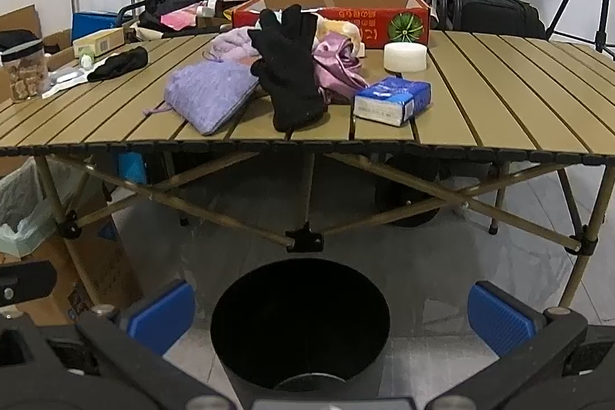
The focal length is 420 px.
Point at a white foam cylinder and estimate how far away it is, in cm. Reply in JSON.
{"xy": [399, 57], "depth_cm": 54.9}
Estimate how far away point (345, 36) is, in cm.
48.2
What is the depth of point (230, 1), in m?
0.99
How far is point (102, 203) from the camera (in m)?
0.72
